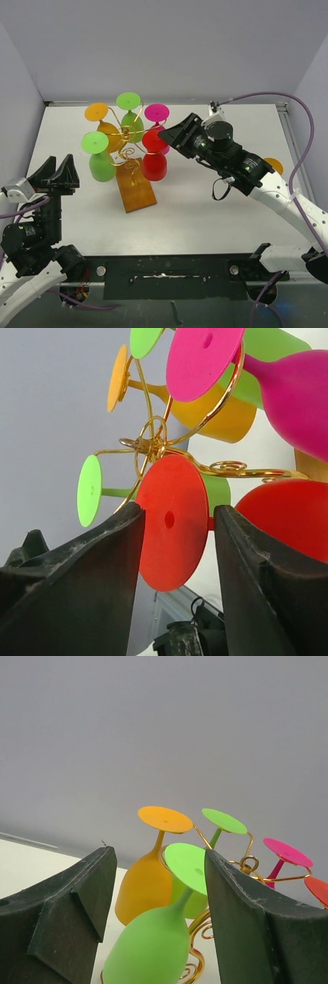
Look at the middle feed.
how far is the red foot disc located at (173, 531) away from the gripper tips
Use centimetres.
1.3 cm

